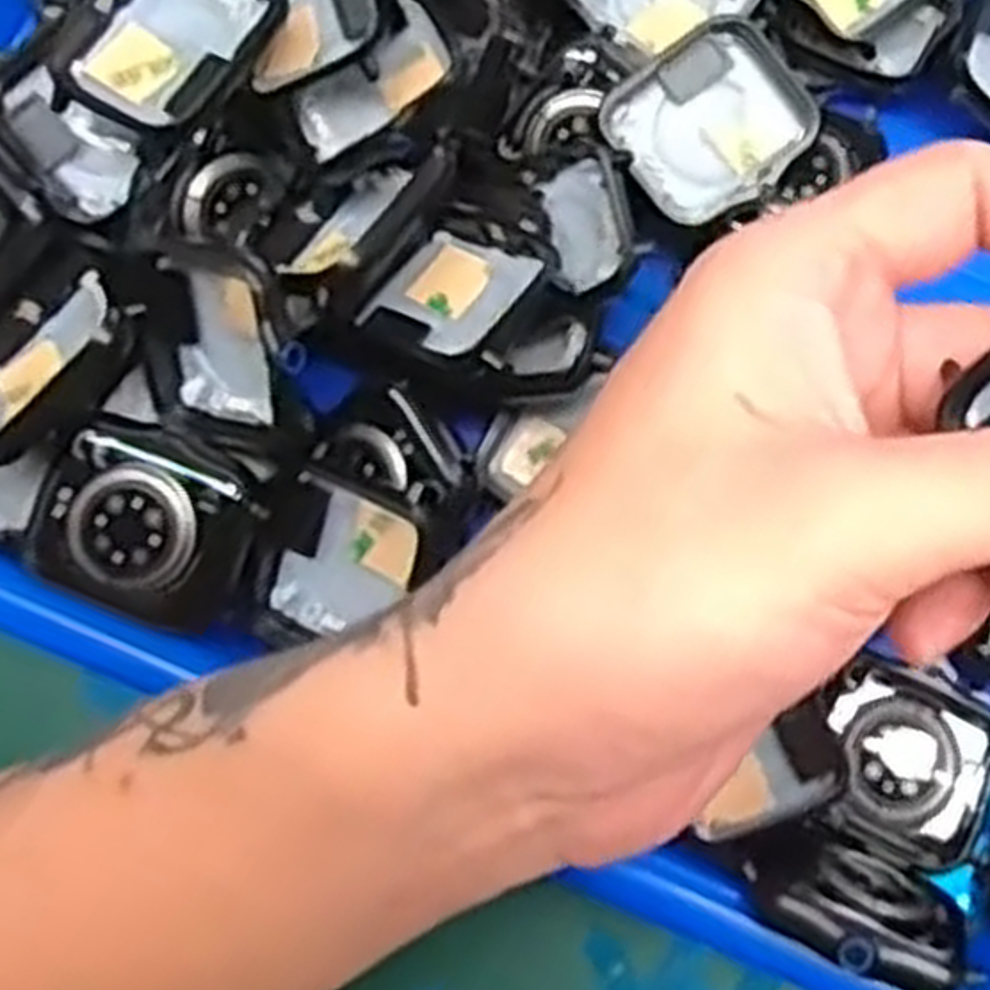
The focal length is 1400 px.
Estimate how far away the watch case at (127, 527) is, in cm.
28.5
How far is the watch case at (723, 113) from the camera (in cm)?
31.5
